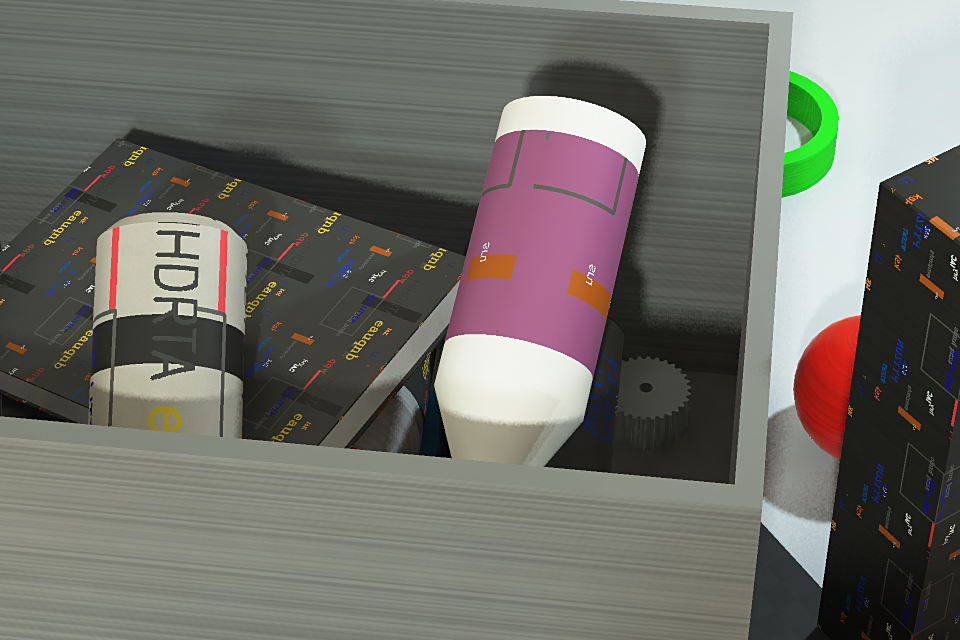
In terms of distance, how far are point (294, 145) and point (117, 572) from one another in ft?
0.954

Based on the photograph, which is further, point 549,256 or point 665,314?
point 665,314

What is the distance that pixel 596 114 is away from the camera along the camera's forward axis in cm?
87.8

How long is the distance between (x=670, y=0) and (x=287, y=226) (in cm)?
48.5

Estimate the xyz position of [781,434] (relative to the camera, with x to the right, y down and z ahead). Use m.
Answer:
(0.150, 0.057, 1.099)

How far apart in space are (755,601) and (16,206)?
418 mm

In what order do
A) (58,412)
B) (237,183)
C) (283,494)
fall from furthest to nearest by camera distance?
(237,183)
(58,412)
(283,494)

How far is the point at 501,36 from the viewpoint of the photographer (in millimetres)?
1001

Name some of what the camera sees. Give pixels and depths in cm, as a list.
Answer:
- gear (651, 404): 107.7 cm

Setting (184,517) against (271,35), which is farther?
(271,35)

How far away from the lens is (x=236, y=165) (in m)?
1.075

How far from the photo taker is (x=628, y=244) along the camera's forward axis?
1074mm

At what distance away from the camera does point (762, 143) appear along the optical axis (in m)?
0.913

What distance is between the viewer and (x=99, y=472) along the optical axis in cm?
80.0

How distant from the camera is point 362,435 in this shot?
3.025 ft

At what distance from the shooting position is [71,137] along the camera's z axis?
1077 millimetres

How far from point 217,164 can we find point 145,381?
0.812 feet

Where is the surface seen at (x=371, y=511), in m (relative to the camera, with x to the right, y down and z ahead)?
(-0.039, 0.069, 0.794)
